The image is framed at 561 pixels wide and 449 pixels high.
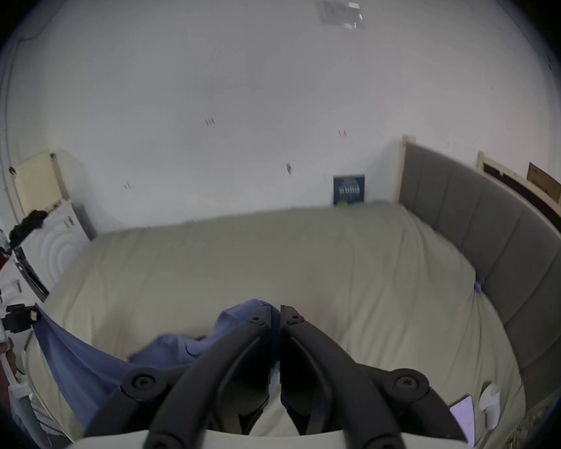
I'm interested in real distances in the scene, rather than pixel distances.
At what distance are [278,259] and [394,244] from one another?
1.343 ft

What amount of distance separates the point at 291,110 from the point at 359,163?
422 mm

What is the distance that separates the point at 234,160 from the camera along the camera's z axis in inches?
32.96

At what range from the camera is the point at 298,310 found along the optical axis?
16.77 inches

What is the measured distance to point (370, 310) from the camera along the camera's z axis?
0.390 m

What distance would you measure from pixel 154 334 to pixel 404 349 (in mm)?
627

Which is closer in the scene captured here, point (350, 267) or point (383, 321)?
point (383, 321)

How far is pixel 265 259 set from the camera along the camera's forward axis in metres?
0.602

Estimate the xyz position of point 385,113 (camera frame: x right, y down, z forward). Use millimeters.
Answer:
(519, -546, 713)

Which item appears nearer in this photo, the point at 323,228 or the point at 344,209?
the point at 323,228

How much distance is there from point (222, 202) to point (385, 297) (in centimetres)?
84.8

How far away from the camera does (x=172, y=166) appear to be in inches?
32.60

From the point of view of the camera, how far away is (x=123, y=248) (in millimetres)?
741

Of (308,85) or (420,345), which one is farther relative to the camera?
(308,85)

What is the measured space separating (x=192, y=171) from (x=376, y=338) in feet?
3.263

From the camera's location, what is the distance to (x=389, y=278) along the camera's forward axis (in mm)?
457

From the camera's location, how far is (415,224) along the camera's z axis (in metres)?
0.627

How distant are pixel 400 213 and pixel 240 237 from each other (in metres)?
0.704

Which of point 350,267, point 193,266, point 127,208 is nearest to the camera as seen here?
point 350,267

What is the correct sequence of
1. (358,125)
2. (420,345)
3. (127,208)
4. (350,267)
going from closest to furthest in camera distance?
(420,345) → (350,267) → (358,125) → (127,208)

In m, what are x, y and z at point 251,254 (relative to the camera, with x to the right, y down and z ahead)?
(-0.100, 0.103, 0.633)

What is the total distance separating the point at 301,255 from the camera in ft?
1.960

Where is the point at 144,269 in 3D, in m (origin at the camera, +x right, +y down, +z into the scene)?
(-0.542, 0.178, 0.596)
